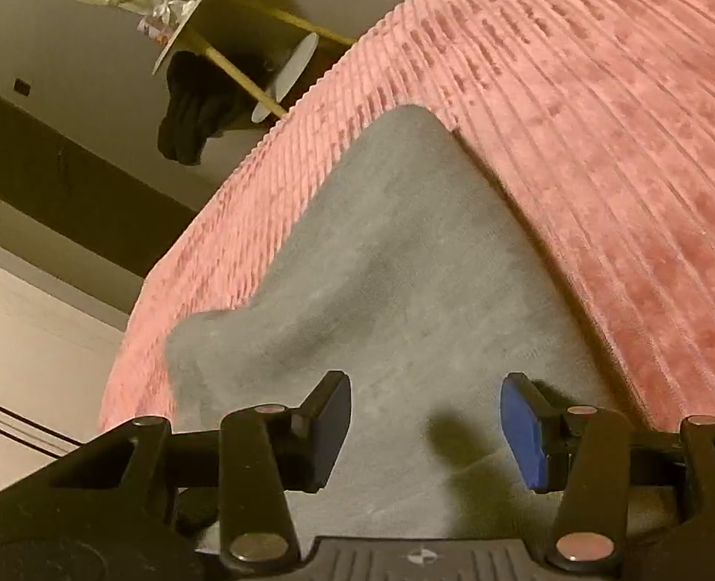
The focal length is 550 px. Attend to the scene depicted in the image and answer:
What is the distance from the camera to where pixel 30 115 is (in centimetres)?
240.7

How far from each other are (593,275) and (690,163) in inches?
2.08

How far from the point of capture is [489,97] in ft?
0.93

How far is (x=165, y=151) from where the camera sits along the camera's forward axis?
6.840ft

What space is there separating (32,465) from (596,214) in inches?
64.54

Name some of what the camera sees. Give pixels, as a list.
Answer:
- pants (415, 289)
- small side table (238, 50)

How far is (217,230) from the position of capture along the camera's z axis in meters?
0.69

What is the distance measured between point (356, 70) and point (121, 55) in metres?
2.02

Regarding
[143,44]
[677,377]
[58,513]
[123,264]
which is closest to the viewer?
[58,513]

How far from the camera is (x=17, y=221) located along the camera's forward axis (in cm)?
283.6

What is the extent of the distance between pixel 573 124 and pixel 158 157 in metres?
2.66

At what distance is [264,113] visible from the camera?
6.083ft

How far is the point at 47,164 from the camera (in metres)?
2.63

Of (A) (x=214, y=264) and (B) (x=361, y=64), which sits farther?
(A) (x=214, y=264)

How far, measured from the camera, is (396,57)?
1.435ft

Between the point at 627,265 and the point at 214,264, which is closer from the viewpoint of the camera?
the point at 627,265

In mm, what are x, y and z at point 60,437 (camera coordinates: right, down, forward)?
(-891, 441, 1421)

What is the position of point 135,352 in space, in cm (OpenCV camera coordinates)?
(-34.7, 9.8, 80.3)
